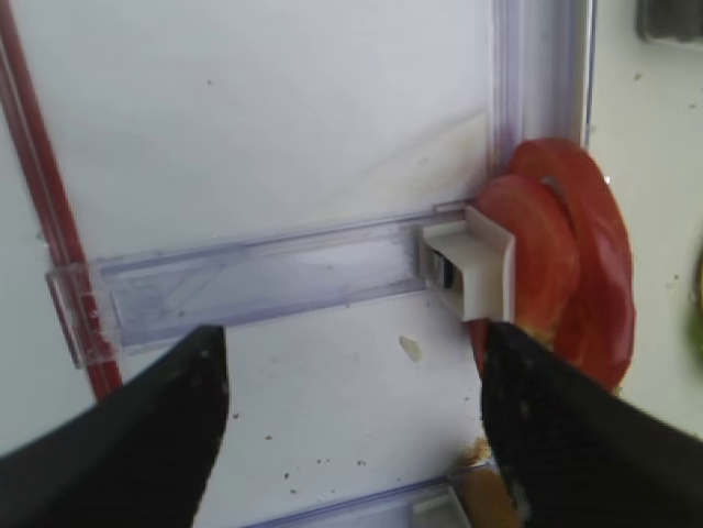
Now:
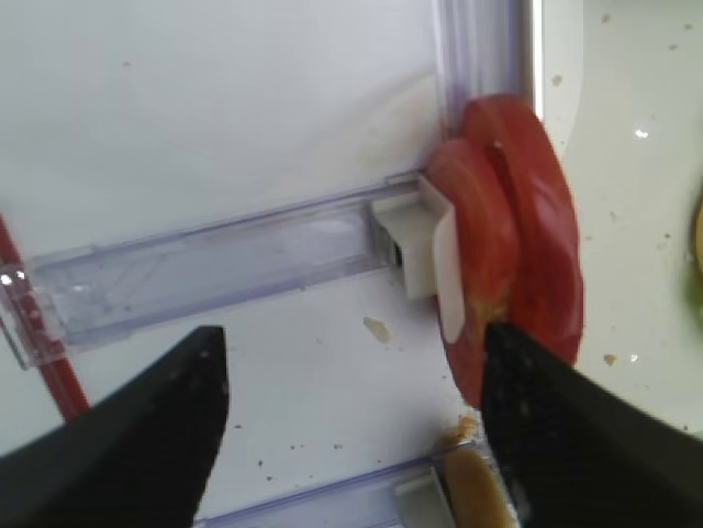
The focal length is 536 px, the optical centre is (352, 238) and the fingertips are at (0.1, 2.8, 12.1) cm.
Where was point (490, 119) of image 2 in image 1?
[549, 158]
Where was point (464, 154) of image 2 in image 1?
[525, 187]
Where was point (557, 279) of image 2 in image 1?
[611, 308]
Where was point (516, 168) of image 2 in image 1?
[577, 204]
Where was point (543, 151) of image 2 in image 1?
[601, 191]
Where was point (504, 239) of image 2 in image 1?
[569, 267]
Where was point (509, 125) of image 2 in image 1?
[569, 166]
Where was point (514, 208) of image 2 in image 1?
[575, 240]
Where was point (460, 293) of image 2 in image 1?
[513, 315]
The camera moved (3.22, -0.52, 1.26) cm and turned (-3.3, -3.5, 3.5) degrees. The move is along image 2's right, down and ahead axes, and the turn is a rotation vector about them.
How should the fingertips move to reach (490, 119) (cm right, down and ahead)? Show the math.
Match in image 1: (549, 158)
Lens distortion: small
Corrected for the turn = (549, 158) rotated by (3.3, 3.5, -3.5) degrees = (583, 110)
Shift in x = 583 - 490 = 93 px
Pixels from centre = 583 - 352 = 231 px
Depth = (focal length · move right - pixels from centre · move ahead) / shift = (536 · 3.22 - 231 · 1.26) / 93 = (1725.92 - 291.06) / 93 = 1434.86 / 93 = 15.4 cm
Right of the camera = (x - centre x) · depth / focal length = (490 - 352) · 15.4 / 536 = 4.0 cm
Down from the camera = (y - centre y) · depth / focal length = (119 - 238) · 15.4 / 536 = -3.4 cm
From the fingertips = (right, down, depth) - fingertips = (4.0, -3.4, 15.4) - (0.1, 2.8, 12.1) = (3.9, -6.2, 3.3) cm
Would closing now pinch that exact spot? no
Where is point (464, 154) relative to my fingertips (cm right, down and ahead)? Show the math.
Match in image 1: (525, 187)
Lens distortion: small
Corrected for the turn = (525, 187) rotated by (3.3, 3.5, -3.5) degrees = (559, 142)
Shift in x = 559 - 464 = 95 px
Pixels from centre = 559 - 352 = 207 px
Depth = (focal length · move right - pixels from centre · move ahead) / shift = (536 · 3.22 - 207 · 1.26) / 95 = (1725.92 - 260.82) / 95 = 1465.1 / 95 = 15.4 cm
Right of the camera = (x - centre x) · depth / focal length = (464 - 352) · 15.4 / 536 = 3.2 cm
Down from the camera = (y - centre y) · depth / focal length = (154 - 238) · 15.4 / 536 = -2.4 cm
From the fingertips = (right, down, depth) - fingertips = (3.2, -2.4, 15.4) - (0.1, 2.8, 12.1) = (3.1, -5.2, 3.3) cm
Would closing now pinch that exact spot? no
